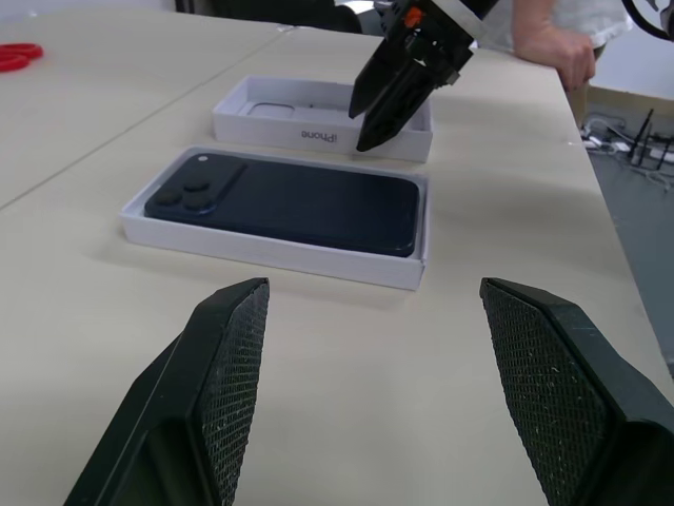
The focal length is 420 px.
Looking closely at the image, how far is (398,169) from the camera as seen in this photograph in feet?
1.084

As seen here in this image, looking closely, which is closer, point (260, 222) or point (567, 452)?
point (567, 452)

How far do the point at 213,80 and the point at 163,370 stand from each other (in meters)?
0.467

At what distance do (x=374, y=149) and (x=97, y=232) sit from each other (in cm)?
20.9

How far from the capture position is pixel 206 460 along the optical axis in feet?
0.200

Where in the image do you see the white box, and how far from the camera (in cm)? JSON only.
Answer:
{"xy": [276, 249], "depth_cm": 22.4}

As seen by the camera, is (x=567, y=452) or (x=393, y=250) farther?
(x=393, y=250)

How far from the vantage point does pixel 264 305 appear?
0.101 metres

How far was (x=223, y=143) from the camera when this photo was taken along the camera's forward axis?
349mm

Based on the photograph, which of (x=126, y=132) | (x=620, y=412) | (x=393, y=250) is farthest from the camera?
(x=126, y=132)

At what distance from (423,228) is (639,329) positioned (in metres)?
0.125

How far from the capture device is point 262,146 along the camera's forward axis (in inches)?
13.81

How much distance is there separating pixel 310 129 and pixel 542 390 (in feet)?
0.974

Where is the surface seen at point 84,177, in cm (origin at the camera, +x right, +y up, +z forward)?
(-18.4, 5.6, 30.1)

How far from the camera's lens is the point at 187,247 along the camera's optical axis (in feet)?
0.781

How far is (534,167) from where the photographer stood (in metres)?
0.349

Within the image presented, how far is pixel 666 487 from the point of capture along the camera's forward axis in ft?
0.182

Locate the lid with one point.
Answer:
[316,115]

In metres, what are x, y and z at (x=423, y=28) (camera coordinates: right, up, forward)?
(0.057, 0.146, 0.266)
